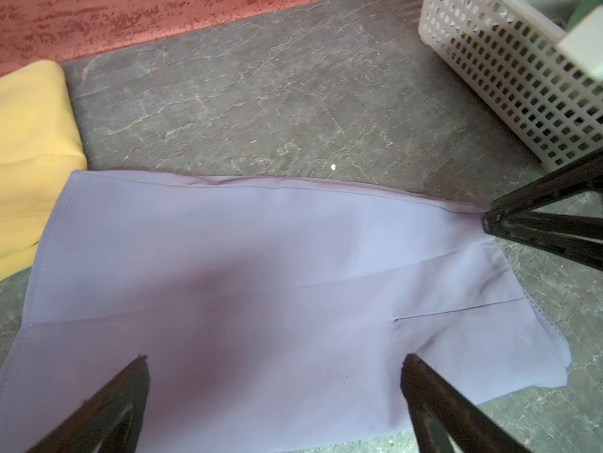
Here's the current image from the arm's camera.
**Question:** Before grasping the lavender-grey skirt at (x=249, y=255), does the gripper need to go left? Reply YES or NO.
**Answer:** YES

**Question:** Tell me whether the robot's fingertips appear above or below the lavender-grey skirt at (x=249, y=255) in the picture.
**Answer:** below

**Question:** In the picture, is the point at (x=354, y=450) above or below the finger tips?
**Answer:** below

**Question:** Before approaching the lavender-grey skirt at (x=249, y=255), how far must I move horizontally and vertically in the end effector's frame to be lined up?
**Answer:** left: 22 mm; down: 47 mm

